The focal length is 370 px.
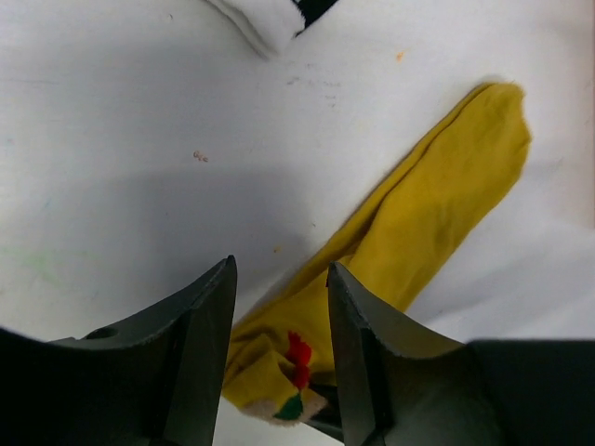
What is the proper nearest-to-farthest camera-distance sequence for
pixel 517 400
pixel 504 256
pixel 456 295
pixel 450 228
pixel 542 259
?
pixel 517 400, pixel 450 228, pixel 456 295, pixel 504 256, pixel 542 259

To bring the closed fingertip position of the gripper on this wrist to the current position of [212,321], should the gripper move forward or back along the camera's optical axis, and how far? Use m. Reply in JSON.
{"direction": "back", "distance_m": 0.043}

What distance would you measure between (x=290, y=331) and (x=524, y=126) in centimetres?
19.4

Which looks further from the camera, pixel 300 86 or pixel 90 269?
pixel 300 86

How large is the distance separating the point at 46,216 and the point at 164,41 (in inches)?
2.68

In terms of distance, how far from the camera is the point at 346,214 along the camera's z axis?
18.5 cm

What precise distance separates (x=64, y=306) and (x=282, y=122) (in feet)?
0.349

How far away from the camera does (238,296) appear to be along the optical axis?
16.5 cm

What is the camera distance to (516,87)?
212mm

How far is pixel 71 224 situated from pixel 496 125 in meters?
0.223

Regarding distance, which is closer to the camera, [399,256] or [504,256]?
[399,256]

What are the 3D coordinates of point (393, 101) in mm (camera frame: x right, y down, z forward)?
(48, -61, 178)

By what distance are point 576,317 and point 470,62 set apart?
0.414 meters

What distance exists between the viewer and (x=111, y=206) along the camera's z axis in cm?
12.5

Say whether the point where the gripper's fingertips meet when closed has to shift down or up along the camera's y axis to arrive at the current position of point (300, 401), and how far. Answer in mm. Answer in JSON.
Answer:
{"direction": "down", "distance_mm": 65}

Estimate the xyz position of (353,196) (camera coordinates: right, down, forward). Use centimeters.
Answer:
(2.9, -1.5, 18.4)

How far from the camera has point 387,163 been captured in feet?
0.621

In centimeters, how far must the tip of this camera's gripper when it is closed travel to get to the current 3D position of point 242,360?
4.6

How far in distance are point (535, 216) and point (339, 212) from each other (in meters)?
0.214

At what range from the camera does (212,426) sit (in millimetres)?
109

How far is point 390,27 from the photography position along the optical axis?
164 mm

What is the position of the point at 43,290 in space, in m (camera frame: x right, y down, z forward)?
(-0.085, 0.022, 0.121)

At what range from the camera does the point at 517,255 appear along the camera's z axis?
305 millimetres

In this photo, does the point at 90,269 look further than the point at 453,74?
No

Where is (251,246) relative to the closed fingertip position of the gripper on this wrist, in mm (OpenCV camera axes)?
(-14, -8, 11)

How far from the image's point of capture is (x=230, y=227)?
0.152 meters

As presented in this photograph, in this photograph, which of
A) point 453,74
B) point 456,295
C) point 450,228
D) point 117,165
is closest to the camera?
point 117,165
